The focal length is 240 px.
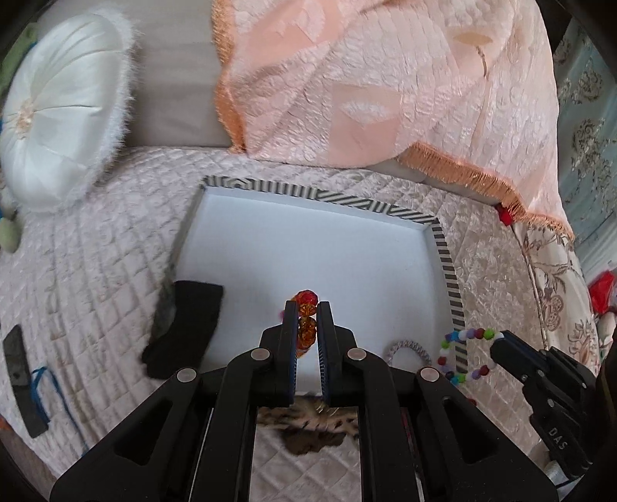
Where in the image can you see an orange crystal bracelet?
(305,326)

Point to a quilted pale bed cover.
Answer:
(96, 270)

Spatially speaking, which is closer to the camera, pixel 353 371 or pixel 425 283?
pixel 353 371

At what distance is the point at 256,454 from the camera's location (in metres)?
0.158

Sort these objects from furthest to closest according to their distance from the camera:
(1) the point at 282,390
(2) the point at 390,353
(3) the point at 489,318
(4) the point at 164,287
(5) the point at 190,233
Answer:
(3) the point at 489,318
(5) the point at 190,233
(2) the point at 390,353
(4) the point at 164,287
(1) the point at 282,390

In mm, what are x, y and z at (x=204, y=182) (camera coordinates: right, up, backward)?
(-126, 88, -271)

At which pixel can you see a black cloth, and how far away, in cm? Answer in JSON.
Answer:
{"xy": [185, 328], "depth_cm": 16.9}

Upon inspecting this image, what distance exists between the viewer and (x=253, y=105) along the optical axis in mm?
294

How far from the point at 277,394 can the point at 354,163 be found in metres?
0.365

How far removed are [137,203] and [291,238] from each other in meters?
0.233

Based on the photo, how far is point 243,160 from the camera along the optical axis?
1.177 ft

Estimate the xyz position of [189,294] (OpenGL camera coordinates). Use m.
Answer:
(-0.103, -0.036, -0.191)

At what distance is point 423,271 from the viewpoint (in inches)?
11.70

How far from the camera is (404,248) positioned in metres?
0.310

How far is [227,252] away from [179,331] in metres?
0.116

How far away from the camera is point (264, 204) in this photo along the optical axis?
0.993 ft

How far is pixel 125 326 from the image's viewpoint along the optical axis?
0.196 metres

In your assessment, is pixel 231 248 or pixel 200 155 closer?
pixel 231 248

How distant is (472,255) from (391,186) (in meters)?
0.190

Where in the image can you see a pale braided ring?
(409, 350)

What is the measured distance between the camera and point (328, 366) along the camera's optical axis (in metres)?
0.076
